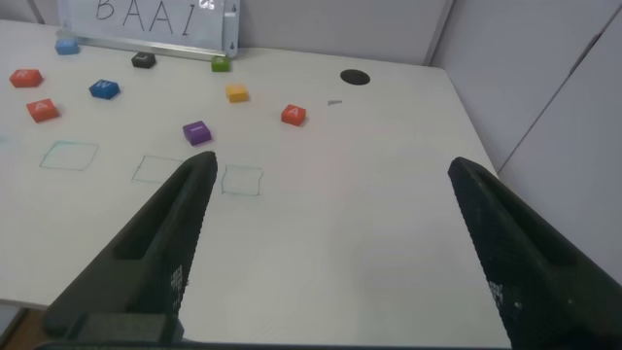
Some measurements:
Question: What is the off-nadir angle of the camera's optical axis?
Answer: 44°

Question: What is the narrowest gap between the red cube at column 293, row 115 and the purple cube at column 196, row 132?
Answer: 11 cm

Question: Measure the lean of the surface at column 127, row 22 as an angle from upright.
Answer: 28°

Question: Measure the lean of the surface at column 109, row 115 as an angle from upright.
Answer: 90°

